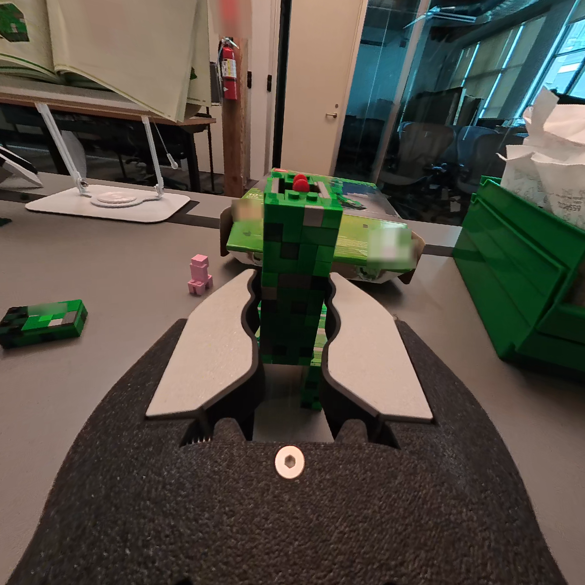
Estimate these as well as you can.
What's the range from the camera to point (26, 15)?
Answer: 303 millimeters.
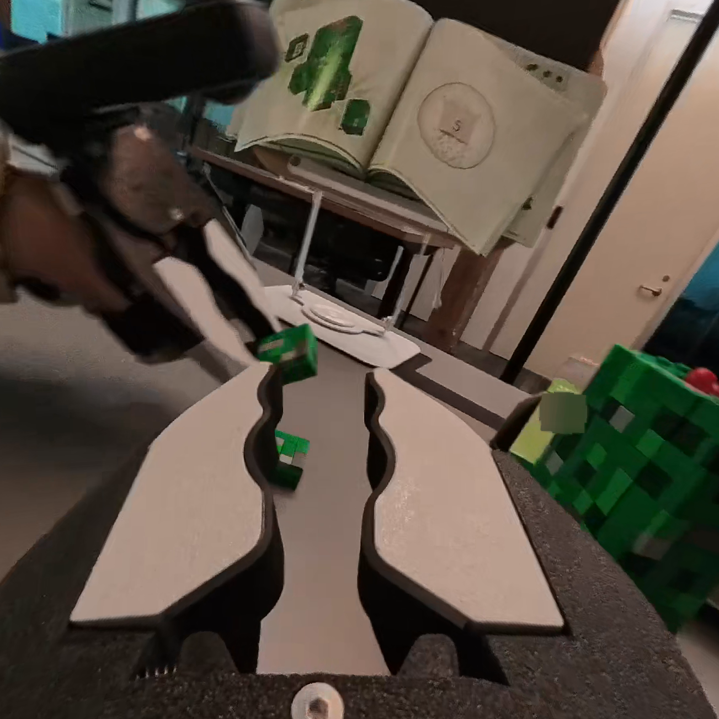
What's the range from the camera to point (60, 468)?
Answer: 202 millimeters.
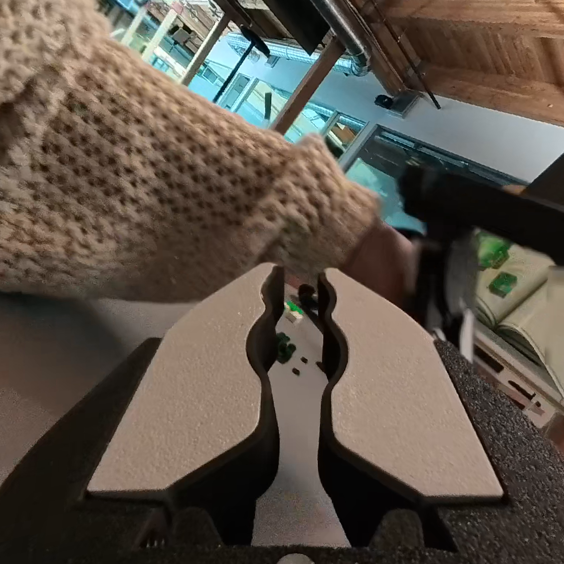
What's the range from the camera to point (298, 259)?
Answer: 238 millimeters.
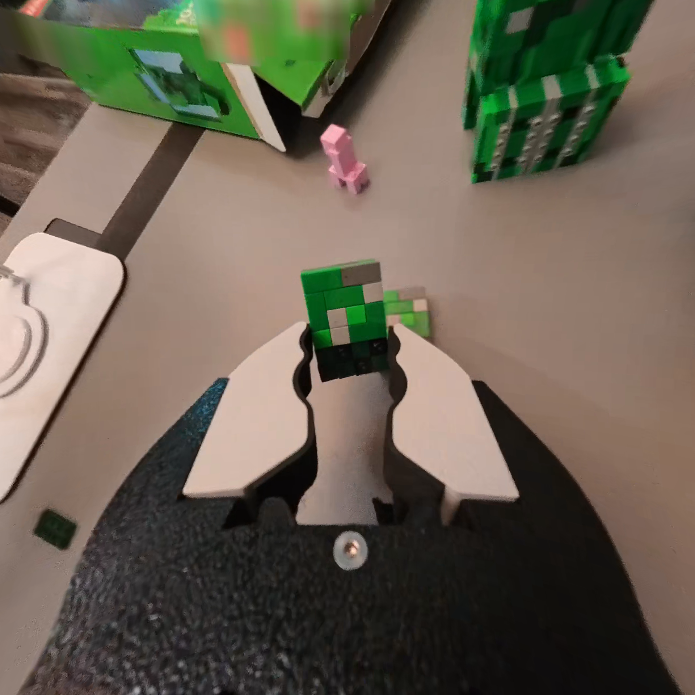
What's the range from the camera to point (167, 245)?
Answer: 258 millimeters.
